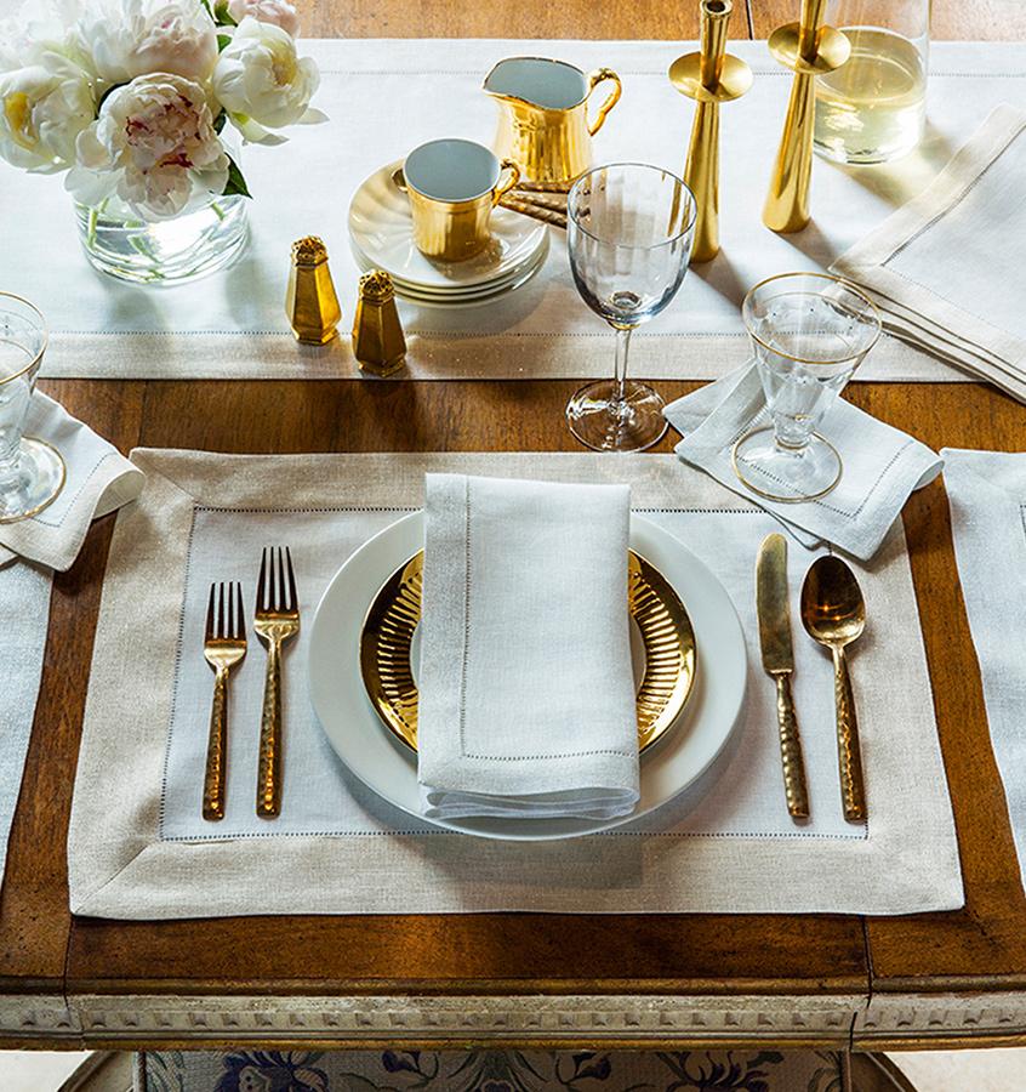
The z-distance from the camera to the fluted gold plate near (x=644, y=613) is 4.4 feet.
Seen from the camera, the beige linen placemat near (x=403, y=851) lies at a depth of 4.1 feet.
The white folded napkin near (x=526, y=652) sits 4.2 feet from the camera.
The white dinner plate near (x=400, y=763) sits 4.2 feet from the camera.
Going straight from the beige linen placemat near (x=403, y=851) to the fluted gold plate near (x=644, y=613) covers 0.7 feet.
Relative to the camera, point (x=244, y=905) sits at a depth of 4.1 feet.
